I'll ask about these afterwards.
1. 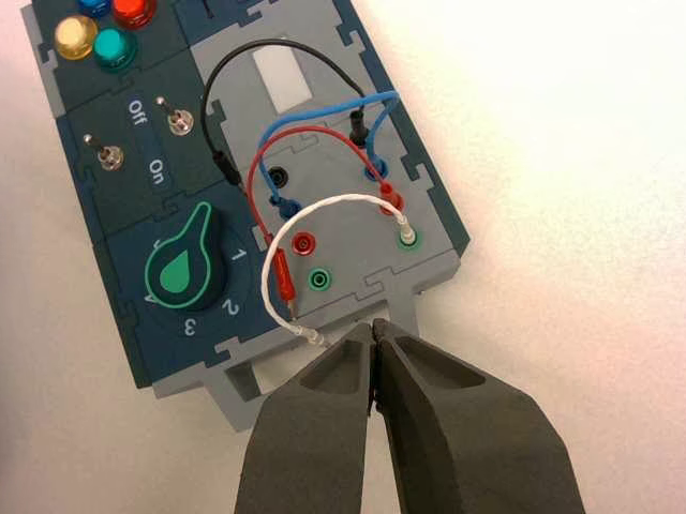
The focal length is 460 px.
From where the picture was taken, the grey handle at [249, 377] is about 29.0 centimeters away.
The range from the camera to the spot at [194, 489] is 34.8 centimeters.
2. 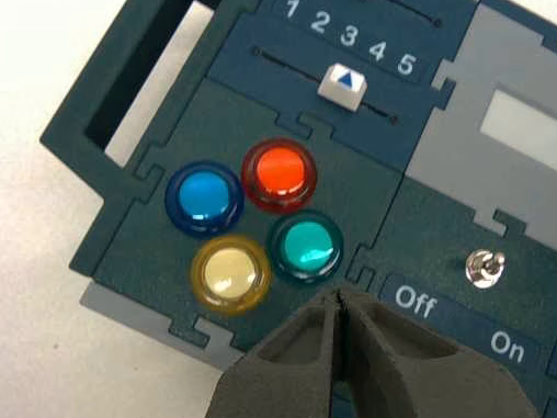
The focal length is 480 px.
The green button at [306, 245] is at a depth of 19.2 centimeters.
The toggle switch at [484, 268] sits 19.9 centimeters from the camera.
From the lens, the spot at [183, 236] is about 19.8 centimeters away.
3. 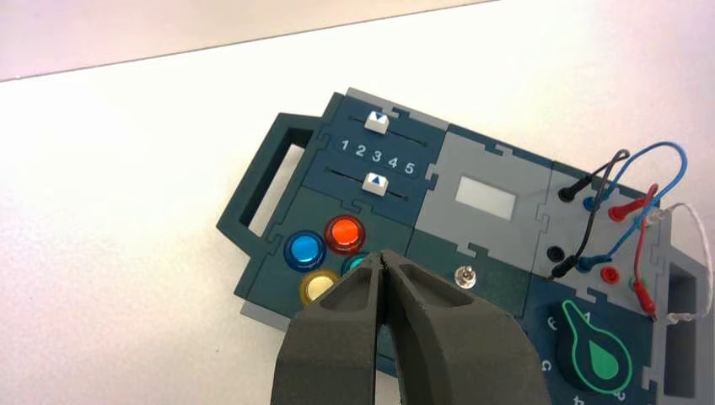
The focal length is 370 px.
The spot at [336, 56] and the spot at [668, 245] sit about 39.4 centimeters from each other.
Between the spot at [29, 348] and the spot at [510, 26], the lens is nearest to the spot at [29, 348].
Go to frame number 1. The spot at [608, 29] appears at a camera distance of 34.1 centimeters.
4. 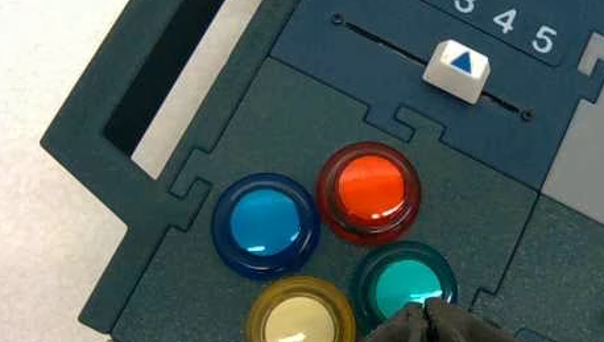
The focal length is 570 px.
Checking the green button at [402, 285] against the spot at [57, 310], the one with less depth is the green button at [402, 285].
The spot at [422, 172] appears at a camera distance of 17.9 centimeters.
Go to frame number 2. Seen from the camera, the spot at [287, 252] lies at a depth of 19.1 centimeters.
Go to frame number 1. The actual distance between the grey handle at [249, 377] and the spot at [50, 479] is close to 22.3 centimeters.
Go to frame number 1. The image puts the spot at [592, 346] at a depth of 31.1 centimeters.
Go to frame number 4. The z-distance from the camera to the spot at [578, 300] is 16.8 centimeters.
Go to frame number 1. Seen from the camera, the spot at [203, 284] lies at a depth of 25.5 centimeters.
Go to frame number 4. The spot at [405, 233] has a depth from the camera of 17.4 centimeters.
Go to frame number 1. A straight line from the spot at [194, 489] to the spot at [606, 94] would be 43.0 centimeters long.
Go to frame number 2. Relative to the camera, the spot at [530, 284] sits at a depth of 20.4 centimeters.
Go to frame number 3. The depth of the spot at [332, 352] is 7.1 centimeters.
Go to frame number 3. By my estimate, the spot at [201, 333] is 33.4 centimeters from the camera.
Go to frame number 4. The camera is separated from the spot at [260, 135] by 18.3 centimeters.
